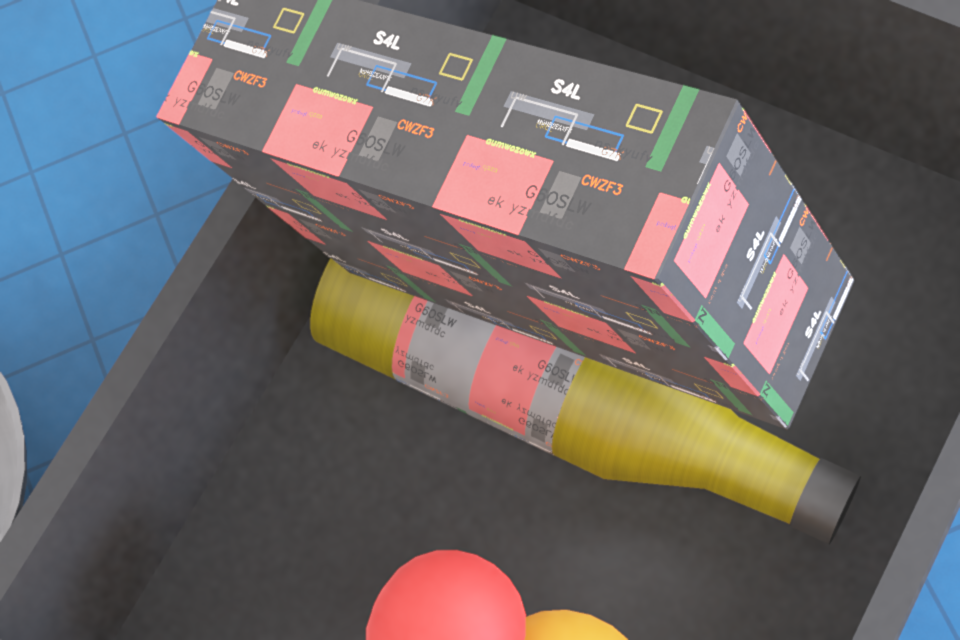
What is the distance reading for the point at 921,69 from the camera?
779 mm

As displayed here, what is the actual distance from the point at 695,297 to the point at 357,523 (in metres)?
0.267

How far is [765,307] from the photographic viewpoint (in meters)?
0.635

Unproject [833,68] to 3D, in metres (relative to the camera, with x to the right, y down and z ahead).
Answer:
(0.151, -0.107, 0.812)

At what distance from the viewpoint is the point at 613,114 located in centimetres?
58.9

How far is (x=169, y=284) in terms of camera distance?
730 mm

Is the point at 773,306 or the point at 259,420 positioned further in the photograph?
the point at 259,420

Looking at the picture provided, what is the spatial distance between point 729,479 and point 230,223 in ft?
0.724

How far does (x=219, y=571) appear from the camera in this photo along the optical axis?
806 mm

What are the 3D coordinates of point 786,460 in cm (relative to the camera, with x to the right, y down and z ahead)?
(12.1, 5.6, 75.3)

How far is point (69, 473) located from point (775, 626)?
288 mm

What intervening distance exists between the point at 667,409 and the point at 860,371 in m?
0.105

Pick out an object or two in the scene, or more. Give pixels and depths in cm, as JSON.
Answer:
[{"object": "bottle", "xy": [577, 404], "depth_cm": 75.9}]

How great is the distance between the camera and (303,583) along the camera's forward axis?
0.800 m

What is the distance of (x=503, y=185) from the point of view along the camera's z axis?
59.6 cm

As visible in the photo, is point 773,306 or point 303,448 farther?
point 303,448

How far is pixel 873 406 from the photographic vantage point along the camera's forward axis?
0.805 meters

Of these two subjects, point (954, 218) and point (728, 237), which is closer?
point (728, 237)
